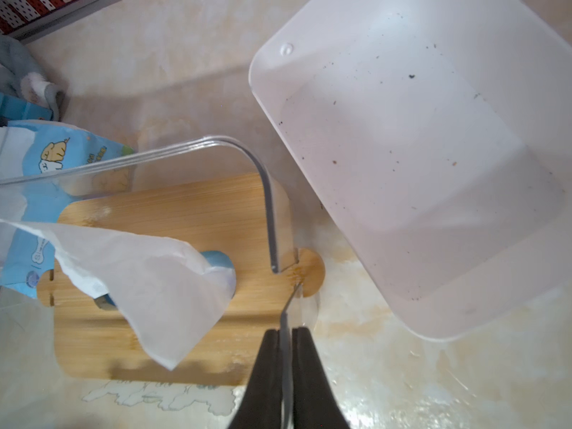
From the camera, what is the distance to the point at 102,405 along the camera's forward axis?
24.3 centimetres

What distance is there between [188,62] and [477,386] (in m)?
0.340

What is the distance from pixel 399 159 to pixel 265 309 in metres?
0.135

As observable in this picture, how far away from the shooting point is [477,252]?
6.29 inches

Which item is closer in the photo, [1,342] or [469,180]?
[469,180]

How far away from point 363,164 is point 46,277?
0.241 metres

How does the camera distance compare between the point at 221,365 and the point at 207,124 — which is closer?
the point at 221,365

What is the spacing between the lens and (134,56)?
259mm

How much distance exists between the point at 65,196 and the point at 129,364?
14.1cm

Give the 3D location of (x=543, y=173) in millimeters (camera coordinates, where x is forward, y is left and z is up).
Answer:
(152, -163, 24)

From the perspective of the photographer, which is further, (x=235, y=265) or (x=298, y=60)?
(x=298, y=60)

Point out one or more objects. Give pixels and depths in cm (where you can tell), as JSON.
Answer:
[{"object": "clear tissue box", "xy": [266, 193]}, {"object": "white tissue sheet", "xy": [162, 286]}, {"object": "frosted white lid", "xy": [422, 167], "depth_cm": 17.1}, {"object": "bamboo plate", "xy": [176, 208]}]

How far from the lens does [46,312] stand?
275 mm

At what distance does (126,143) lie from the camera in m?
0.255

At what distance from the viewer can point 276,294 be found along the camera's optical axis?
0.427 ft

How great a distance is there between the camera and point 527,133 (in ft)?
0.508

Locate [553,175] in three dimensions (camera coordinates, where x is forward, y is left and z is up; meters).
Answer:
(0.150, -0.167, 0.023)

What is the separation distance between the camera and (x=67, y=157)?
19.6 centimetres
